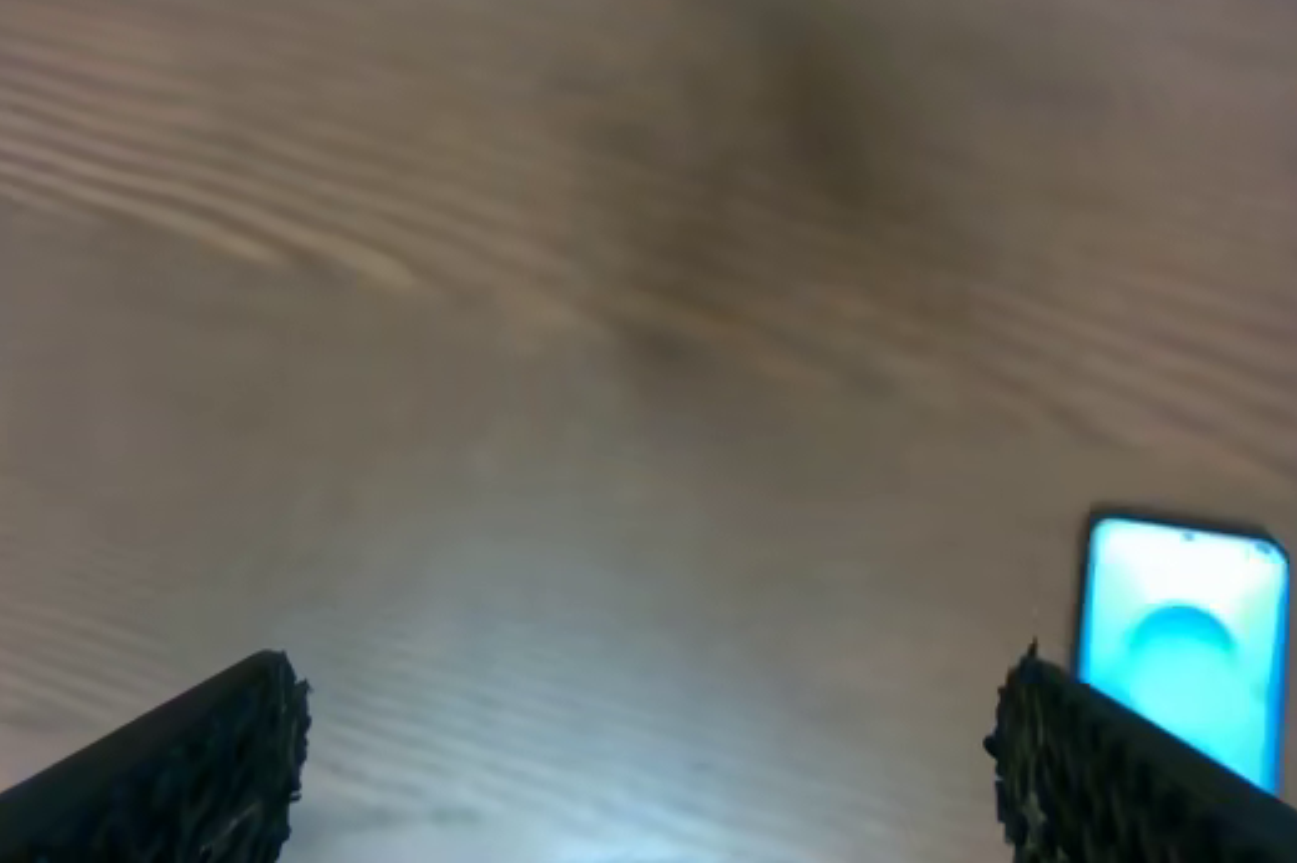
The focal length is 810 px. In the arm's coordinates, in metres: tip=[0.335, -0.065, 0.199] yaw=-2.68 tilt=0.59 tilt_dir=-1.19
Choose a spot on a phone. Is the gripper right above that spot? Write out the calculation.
Phone: pixel (1181, 652)
Where the gripper would land: (625, 579)
Gap right in the picture ≈ 0.202 m
Gap up in the picture ≈ -0.026 m
Picture right, in the arm's axes = (cos(yaw), sin(yaw)) = (cos(-2.68), sin(-2.68)) = (-0.895, -0.445)
Picture up, in the arm's axes = (-sin(yaw), cos(yaw)) = (0.445, -0.895)
Move = gap right × picture right + gap up × picture up = 0.202 × (-0.895, -0.445) + (-0.026) × (0.445, -0.895) = (-0.192, -0.067) m
New position = tip + move = (0.335, -0.065) + (-0.192, -0.067) = (0.143, -0.132) m
Distance to move = √((-0.192)² + (-0.067)²) = 0.203 m
Lined up (within 0.02 m)? 0.203 ≥ 0.02, so no
